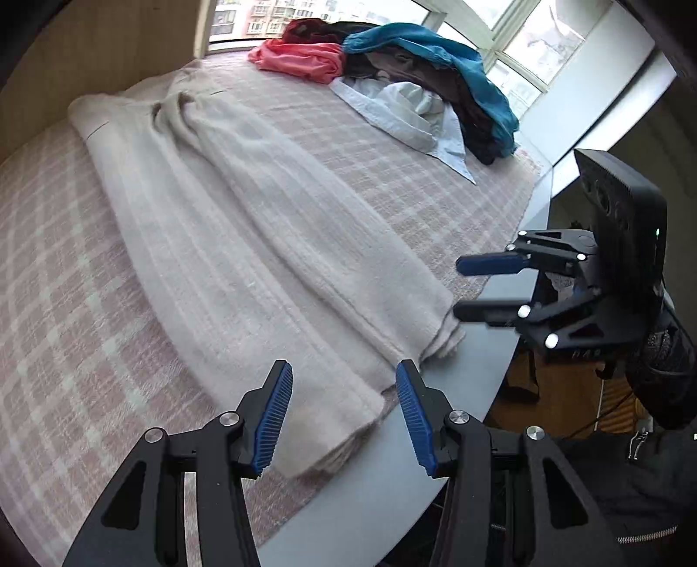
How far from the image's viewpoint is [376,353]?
7.26 inches

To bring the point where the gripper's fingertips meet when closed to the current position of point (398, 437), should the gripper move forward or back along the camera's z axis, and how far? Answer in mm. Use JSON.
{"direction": "forward", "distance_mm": 37}

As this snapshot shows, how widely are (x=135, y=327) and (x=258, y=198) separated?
140mm

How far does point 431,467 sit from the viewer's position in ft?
0.21

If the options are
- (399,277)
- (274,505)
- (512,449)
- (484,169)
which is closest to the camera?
(512,449)

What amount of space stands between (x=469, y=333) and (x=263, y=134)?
29.3 centimetres

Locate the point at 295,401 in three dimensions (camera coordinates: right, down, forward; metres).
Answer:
(-0.027, 0.057, 0.136)

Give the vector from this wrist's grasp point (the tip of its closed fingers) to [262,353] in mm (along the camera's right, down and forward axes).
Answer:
(-45, -3, 9)

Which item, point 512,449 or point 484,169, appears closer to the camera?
point 512,449

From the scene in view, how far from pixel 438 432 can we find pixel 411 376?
33 millimetres

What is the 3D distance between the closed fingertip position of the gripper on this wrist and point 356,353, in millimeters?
49

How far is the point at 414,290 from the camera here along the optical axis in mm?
205

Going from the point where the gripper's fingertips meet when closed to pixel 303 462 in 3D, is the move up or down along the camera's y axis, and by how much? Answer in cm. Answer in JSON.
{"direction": "down", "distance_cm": 5.4}

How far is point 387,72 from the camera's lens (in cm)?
34.0

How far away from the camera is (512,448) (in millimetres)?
62

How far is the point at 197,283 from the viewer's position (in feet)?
0.46

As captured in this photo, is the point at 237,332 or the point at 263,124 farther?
the point at 263,124

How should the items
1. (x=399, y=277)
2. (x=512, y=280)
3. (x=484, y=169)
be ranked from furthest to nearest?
(x=484, y=169) > (x=512, y=280) > (x=399, y=277)

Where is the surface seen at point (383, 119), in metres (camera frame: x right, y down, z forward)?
(0.058, -0.274, 0.349)

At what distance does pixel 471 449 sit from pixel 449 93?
1.864ft

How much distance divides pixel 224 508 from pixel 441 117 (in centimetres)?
56.8

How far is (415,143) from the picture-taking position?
356mm

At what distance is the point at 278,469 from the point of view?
0.12 m

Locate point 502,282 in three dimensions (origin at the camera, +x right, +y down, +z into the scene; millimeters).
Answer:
(191, -16, 289)

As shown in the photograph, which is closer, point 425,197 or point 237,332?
point 237,332

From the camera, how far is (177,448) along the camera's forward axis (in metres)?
0.06

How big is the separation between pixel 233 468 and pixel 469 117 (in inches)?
25.55
